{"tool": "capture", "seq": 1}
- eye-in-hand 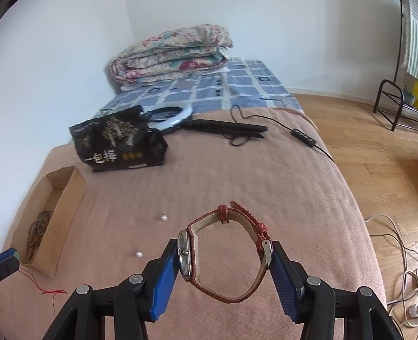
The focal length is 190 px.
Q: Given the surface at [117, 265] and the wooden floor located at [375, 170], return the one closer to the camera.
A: The surface at [117, 265] is closer.
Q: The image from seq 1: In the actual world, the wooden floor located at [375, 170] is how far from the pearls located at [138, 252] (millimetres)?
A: ~1086 millimetres
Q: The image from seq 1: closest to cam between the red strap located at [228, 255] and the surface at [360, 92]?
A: The red strap located at [228, 255] is nearer.
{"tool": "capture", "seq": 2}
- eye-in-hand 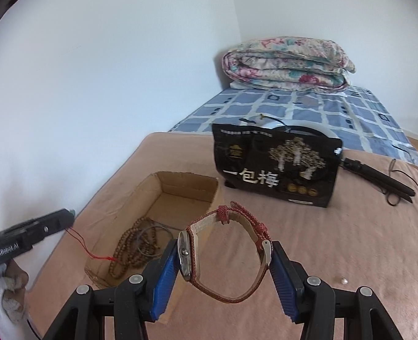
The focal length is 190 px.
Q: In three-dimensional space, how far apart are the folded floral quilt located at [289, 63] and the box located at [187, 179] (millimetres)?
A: My estimate is 892 millimetres.
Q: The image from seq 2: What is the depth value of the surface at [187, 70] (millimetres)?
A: 818 millimetres from the camera.
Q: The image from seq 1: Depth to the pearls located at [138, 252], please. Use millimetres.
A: 258 millimetres, roughly.
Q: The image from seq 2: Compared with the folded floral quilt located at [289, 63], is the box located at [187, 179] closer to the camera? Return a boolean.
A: True
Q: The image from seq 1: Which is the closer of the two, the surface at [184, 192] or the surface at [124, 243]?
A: Closer: the surface at [124, 243]
